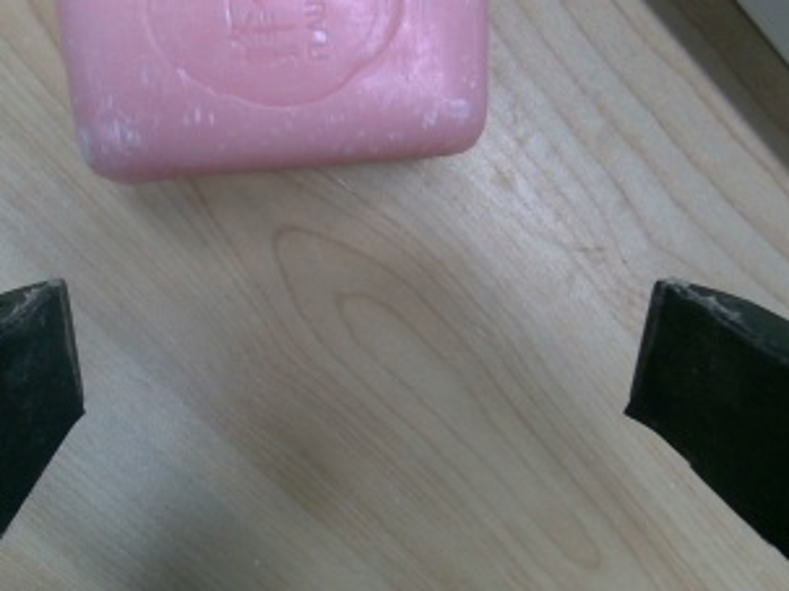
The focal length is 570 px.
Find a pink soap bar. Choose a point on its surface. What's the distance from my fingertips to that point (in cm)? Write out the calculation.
Where the fingertips would meet: pixel (368, 324), depth: about 11.2 cm
Pink soap bar: pixel (251, 68), depth: about 9.3 cm
Forward = object depth - fingertip depth = 9.3 - 11.2 = -1.9 cm
Right of the fingertips: about -2.1 cm
Down from the fingertips: about -4.4 cm
Distance = sqrt(forward^2 + right^2 + down^2) = sqrt((-1.9)^2 + (-2.1)^2 + (-4.4)^2) = 5.2 cm
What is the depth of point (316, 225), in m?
0.133
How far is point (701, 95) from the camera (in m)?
0.130
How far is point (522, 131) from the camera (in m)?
0.131
